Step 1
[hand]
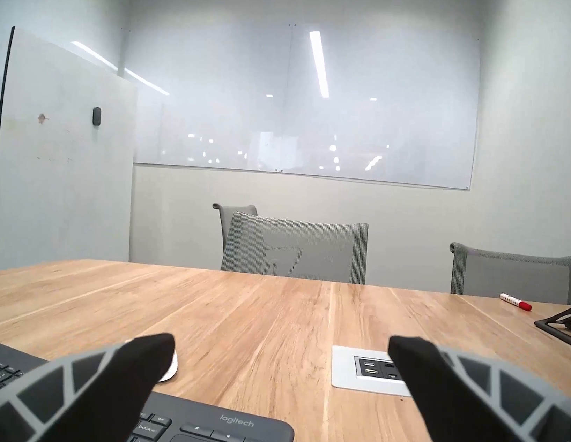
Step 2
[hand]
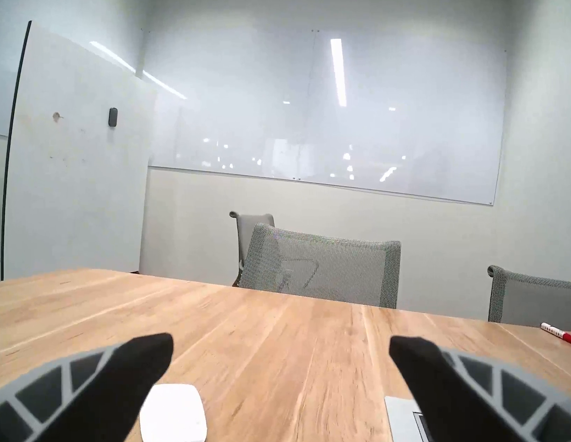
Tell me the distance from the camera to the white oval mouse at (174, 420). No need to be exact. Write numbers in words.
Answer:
one foot
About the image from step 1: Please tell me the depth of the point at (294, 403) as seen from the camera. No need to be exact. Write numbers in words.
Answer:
one foot
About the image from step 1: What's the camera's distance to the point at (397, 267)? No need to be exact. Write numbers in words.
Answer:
nine feet
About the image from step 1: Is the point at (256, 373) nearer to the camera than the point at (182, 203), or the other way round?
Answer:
the point at (256, 373)
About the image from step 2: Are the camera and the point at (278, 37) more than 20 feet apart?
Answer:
no
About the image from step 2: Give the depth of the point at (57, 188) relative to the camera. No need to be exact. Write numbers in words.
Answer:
six feet
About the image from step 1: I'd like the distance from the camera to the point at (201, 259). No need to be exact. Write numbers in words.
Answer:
ten feet
